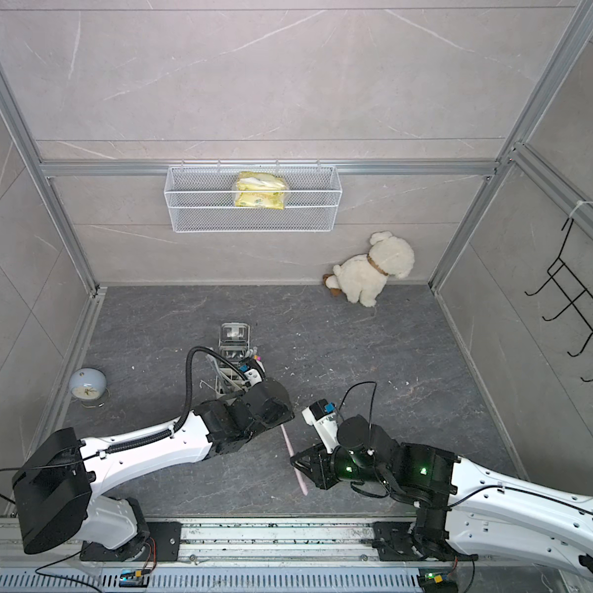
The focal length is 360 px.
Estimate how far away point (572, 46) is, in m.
0.73
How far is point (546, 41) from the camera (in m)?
0.74
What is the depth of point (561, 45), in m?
0.74
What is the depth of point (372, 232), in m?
1.10
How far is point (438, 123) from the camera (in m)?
0.87
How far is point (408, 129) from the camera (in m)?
0.88
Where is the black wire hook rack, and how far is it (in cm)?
(560, 263), 77.5 cm
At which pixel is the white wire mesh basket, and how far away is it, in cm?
(220, 198), 91.8 cm
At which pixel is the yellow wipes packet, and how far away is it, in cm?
(255, 189), 89.5 cm
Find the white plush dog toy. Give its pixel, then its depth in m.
(361, 278), 1.116 m
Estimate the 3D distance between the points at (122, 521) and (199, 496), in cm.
24.8
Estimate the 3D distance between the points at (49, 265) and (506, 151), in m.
1.26
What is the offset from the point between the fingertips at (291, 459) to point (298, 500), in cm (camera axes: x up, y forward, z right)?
-12.4, 7.9, 2.5
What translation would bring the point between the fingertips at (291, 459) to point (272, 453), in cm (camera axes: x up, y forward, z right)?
-4.4, 14.6, -2.9
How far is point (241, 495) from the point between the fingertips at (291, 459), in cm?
17.6
